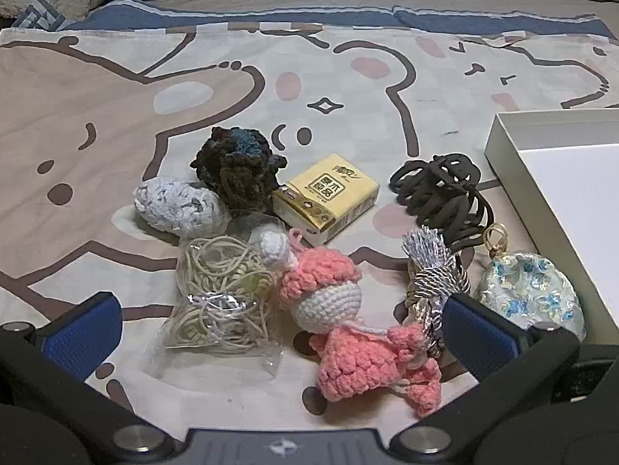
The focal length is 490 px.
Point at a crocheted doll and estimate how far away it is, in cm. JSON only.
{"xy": [237, 162], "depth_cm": 35.3}
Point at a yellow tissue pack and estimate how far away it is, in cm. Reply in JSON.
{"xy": [331, 191], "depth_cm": 38.5}
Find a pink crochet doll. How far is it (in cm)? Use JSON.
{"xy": [320, 292], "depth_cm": 28.9}
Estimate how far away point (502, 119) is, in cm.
43.6
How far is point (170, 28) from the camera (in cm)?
58.1
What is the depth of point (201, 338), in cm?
30.8
